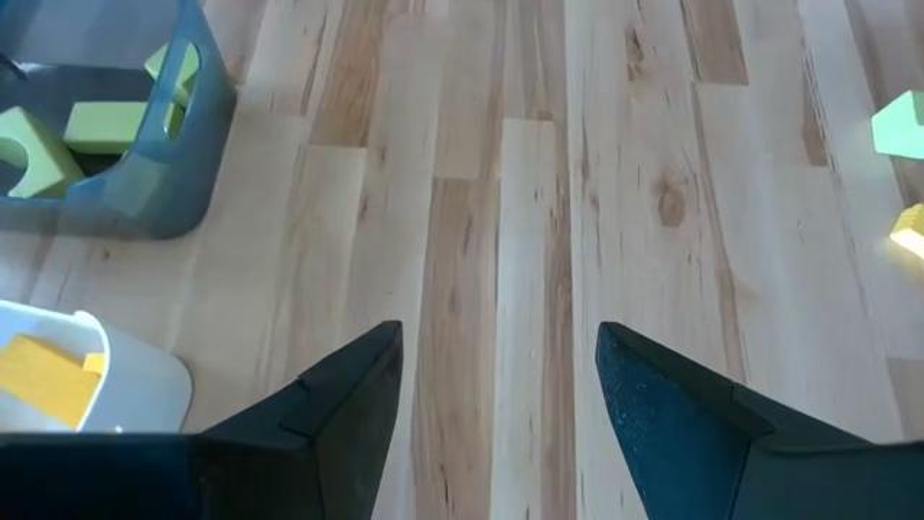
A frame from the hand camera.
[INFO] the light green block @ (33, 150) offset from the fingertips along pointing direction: 16.7 cm
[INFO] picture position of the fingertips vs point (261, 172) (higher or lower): lower
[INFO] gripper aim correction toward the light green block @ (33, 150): left by 25.2 cm, up by 2.7 cm
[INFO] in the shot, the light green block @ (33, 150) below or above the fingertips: above
